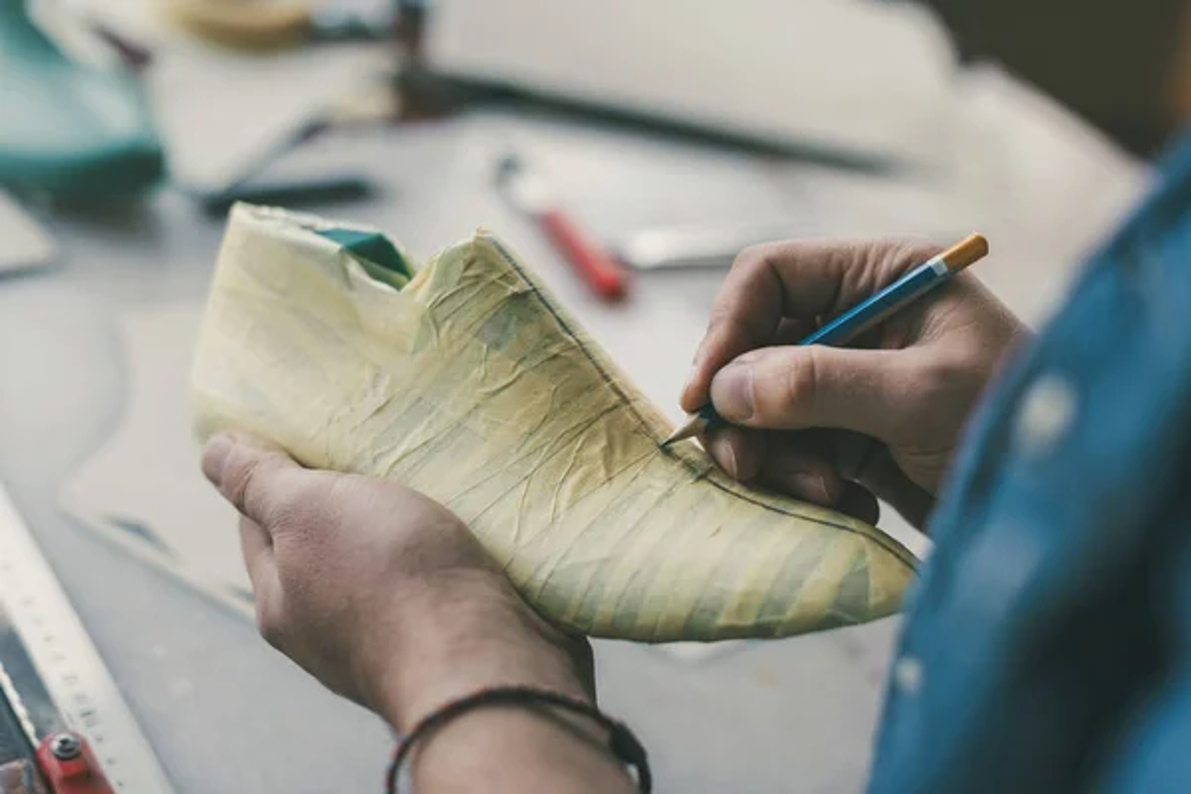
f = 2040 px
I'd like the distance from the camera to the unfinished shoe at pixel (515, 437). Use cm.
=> about 67 centimetres
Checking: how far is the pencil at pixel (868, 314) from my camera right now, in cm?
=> about 70 centimetres
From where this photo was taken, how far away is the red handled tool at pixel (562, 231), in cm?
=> about 106 centimetres
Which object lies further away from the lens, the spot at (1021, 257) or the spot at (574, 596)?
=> the spot at (1021, 257)
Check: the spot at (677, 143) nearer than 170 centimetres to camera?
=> yes
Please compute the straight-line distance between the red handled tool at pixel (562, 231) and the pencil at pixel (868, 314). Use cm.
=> about 38 centimetres
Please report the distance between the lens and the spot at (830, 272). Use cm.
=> about 74 centimetres
